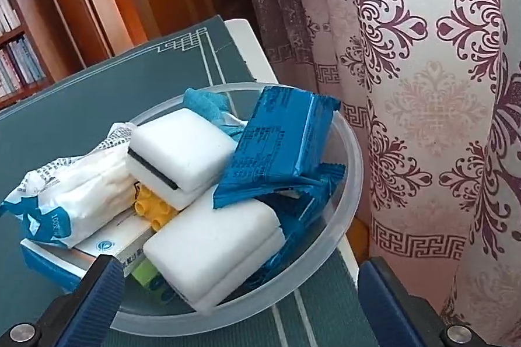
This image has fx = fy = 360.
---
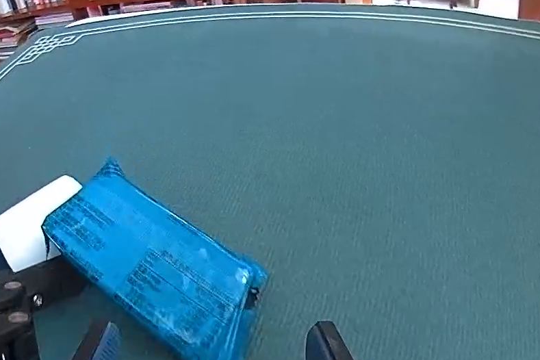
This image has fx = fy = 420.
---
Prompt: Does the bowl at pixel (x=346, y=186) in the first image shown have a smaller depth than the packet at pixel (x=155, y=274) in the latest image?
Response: No

